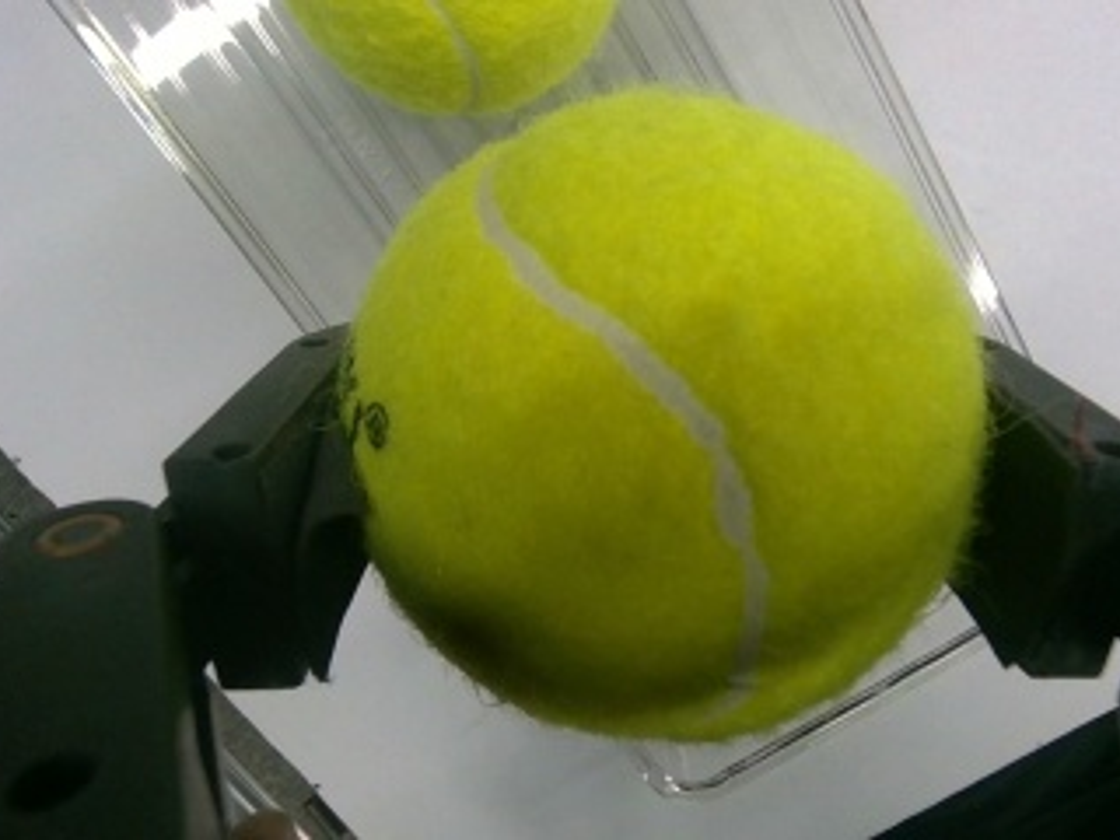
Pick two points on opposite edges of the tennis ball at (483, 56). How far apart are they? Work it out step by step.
Physical size ~ 4.5 cm
Endpoints: (330, 56), (586, 56)
Apparent size = 586 - 330 = 256 px
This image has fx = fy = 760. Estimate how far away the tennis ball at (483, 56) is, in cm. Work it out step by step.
Depth = focal length * physical size / apparent size = 760 * 4.5 / 256 = 13.4 cm
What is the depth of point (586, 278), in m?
0.070
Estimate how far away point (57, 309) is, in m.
0.184
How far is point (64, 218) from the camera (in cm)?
17.8
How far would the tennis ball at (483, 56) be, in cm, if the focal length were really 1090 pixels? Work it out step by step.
Depth = focal length * physical size / apparent size = 1090 * 4.5 / 256 = 19.2 cm
